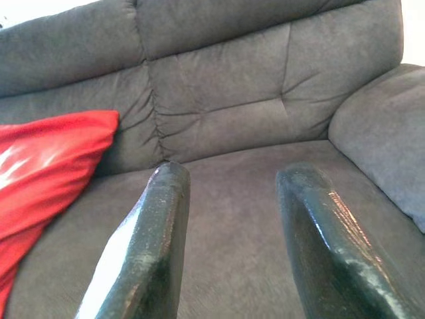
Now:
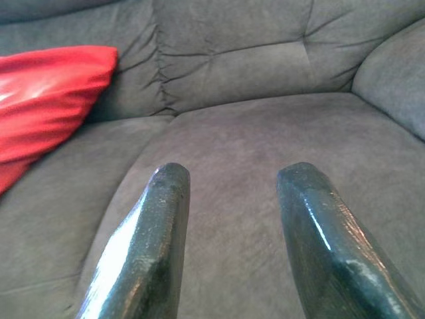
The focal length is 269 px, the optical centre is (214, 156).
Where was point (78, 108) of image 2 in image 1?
[86, 169]
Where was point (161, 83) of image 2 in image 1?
[158, 138]
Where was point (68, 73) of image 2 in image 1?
[76, 138]
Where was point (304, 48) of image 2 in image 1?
[282, 104]
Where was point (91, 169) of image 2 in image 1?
[100, 229]
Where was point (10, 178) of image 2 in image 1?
[29, 243]
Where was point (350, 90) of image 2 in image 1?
[327, 137]
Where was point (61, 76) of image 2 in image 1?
[70, 141]
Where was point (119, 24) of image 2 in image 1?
[120, 90]
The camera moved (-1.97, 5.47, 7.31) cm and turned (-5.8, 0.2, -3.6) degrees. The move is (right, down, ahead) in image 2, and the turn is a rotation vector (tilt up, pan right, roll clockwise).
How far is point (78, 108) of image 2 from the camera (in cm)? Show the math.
In image 1: (86, 169)
Lens distortion: small
With the camera's turn undone = (86, 169) rotated by (5.8, -0.2, 3.6) degrees = (85, 134)
Parallax in y = 134 − 108 = 26 px
Pixels from centre = 134 − 156 = -22 px
Depth = (focal length × move down − pixels from centre × move ahead) ÷ parallax = (269 × 5.47 − (-22) × 7.31) ÷ 26 = (1471.43 − (-160.82)) ÷ 26 = 1632.25 ÷ 26 = 62.8 cm
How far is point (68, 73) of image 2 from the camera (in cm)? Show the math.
In image 1: (76, 138)
Lens distortion: small
With the camera's turn undone = (76, 138) rotated by (5.8, -0.2, 3.6) degrees = (75, 101)
Parallax in y = 101 − 73 = 28 px
Pixels from centre = 101 − 156 = -55 px
Depth = (focal length × move down − pixels from centre × move ahead) ÷ parallax = (269 × 5.47 − (-55) × 7.31) ÷ 28 = (1471.43 − (-402.05)) ÷ 28 = 1873.48 ÷ 28 = 66.9 cm
